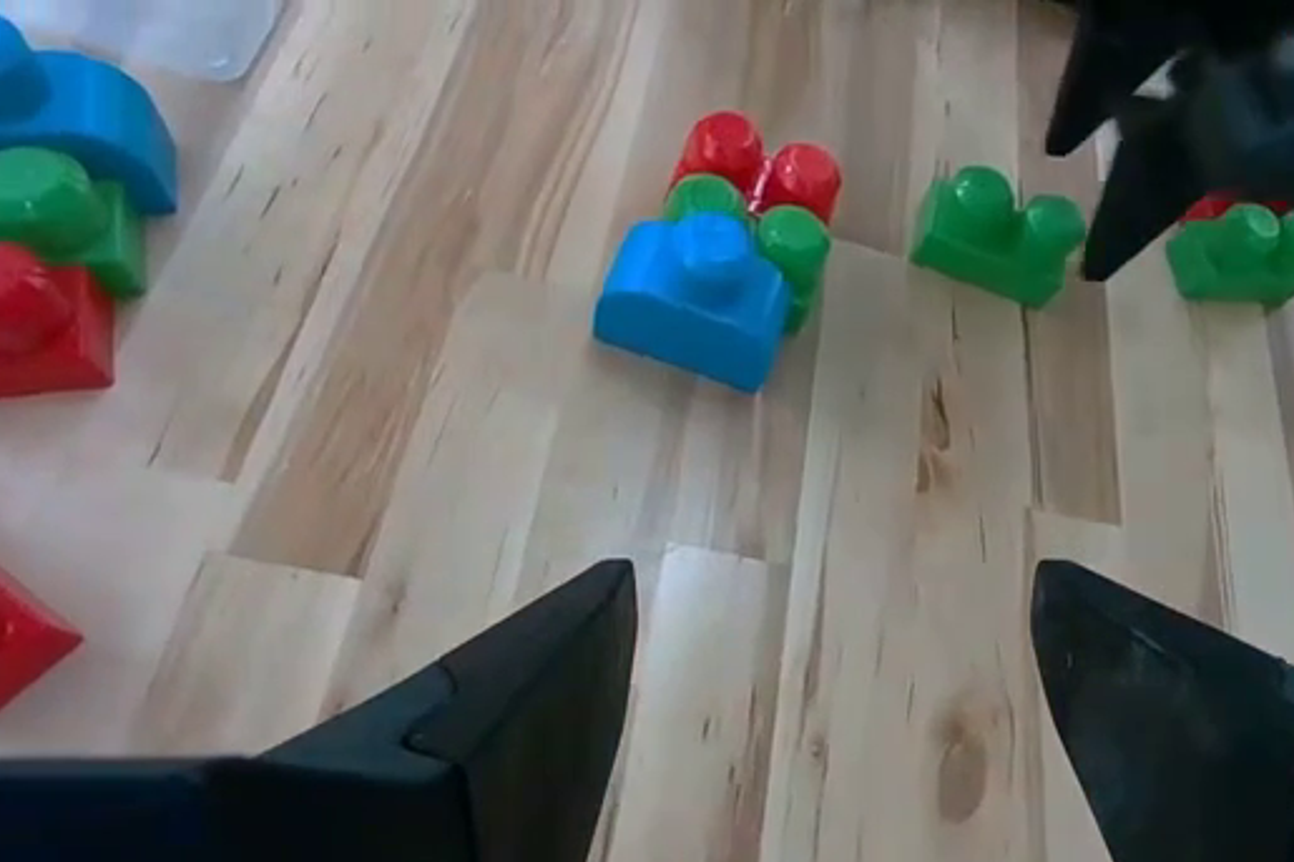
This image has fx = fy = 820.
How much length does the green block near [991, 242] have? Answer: 6.2 cm
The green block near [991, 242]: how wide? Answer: 4.0 cm
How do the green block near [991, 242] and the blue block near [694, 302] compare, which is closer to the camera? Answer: The blue block
